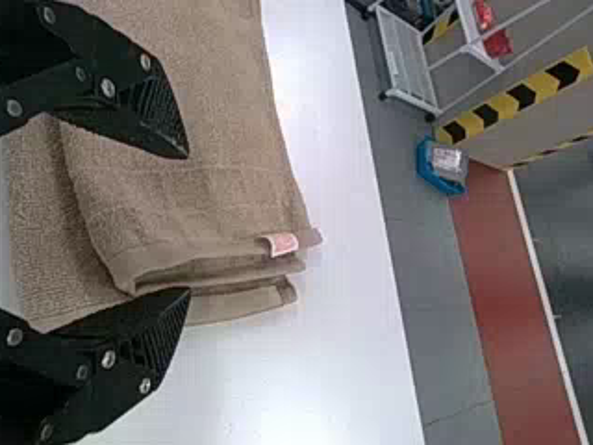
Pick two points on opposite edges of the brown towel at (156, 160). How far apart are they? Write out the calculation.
Actual span ≈ 19.3 cm
Opposite edges: (10, 167), (286, 154)
Apparent span = sqrt((286 - 10)^2 + (167 - 154)^2) = 276 px
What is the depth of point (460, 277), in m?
1.990
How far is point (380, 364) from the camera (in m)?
0.363
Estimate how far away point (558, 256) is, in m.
2.980
